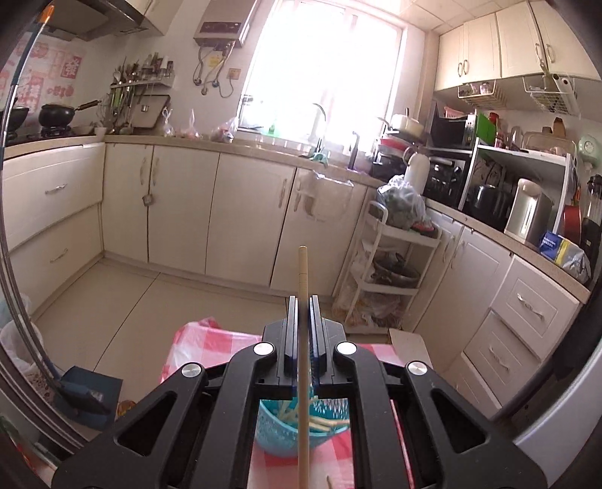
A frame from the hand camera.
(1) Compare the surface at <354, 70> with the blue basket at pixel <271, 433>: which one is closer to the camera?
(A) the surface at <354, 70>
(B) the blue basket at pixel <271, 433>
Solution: (B)
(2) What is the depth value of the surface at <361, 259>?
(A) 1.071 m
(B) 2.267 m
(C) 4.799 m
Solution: (A)
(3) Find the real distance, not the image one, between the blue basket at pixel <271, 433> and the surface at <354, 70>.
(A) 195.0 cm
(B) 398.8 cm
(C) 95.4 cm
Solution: (A)
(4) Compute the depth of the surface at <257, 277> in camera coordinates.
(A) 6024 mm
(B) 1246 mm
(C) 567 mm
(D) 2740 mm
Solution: (B)
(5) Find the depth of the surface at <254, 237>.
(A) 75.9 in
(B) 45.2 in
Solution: (B)
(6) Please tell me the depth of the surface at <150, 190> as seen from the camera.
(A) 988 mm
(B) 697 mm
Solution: (A)
